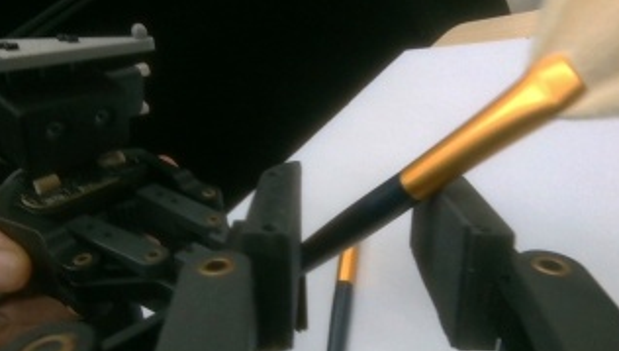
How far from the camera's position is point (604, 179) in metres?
0.246

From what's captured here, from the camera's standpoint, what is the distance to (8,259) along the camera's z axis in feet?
0.484

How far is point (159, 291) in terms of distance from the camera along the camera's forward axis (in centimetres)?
13.5

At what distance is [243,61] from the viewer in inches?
39.97

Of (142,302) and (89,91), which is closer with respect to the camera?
(142,302)

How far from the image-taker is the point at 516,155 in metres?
0.306

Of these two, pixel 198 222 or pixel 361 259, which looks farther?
pixel 361 259

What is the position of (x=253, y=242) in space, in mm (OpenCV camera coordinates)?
(-9, 11, 72)

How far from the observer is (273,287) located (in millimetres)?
73

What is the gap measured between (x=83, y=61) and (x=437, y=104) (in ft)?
1.095

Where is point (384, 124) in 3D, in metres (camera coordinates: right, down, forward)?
(0.081, -0.055, 0.457)

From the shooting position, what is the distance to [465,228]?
0.069 meters

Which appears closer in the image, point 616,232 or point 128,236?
point 128,236

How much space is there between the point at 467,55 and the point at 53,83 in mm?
420

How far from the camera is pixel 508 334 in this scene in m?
0.067

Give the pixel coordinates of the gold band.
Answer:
(494, 120)

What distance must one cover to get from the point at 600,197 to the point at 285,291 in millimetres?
238

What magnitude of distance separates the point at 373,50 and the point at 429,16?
0.196 meters
